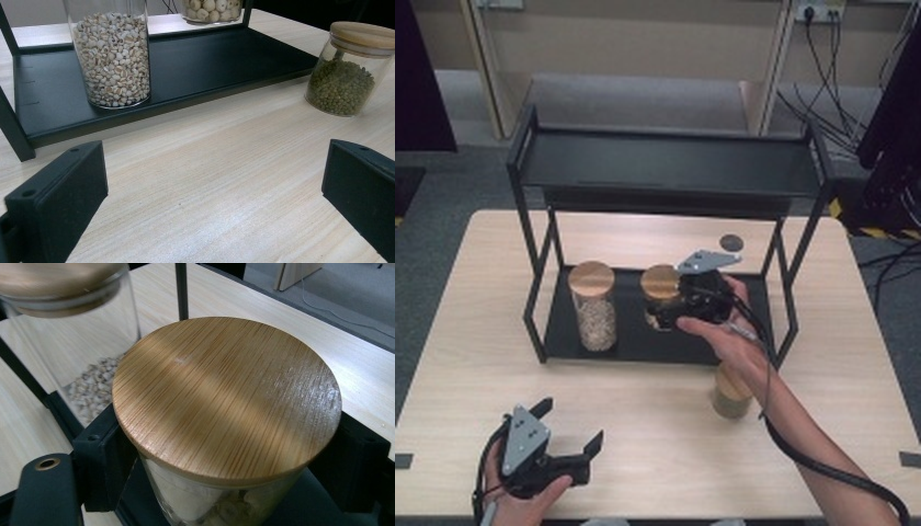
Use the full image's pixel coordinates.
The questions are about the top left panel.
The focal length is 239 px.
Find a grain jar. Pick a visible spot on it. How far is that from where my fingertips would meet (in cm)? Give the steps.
Where the fingertips would meet: pixel (215, 147), depth ≈ 11.4 cm
Grain jar: pixel (112, 54), depth ≈ 20.3 cm
Forward = object depth − fingertip depth = 20.3 − 11.4 = 8.9 cm
Right of the fingertips ≈ -8.1 cm
Down from the fingertips ≈ -7.4 cm
Total distance = √(forward² + right² + down²) = √(8.9² + (-8.1)² + (-7.4)²) = 14.1 cm
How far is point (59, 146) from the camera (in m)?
0.21
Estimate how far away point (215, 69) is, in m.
0.33
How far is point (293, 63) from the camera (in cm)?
37.4
